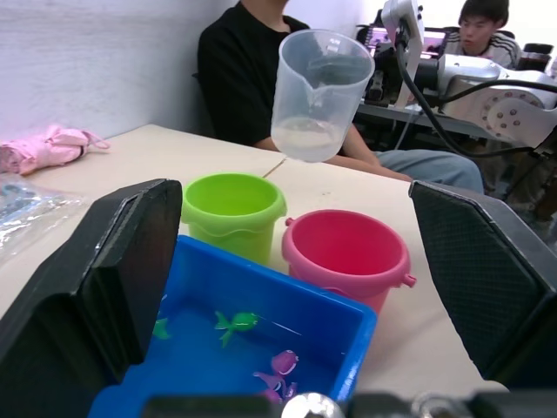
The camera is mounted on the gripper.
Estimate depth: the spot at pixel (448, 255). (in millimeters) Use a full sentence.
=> The spot at pixel (448, 255) lies at roughly 79 mm from the camera.
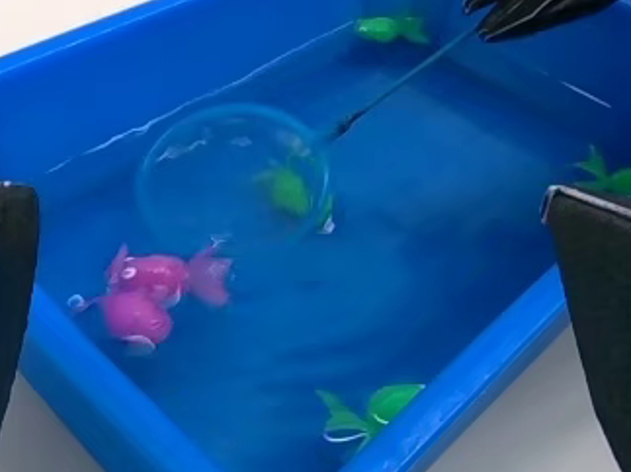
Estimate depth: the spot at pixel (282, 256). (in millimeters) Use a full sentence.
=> The spot at pixel (282, 256) lies at roughly 278 mm from the camera.
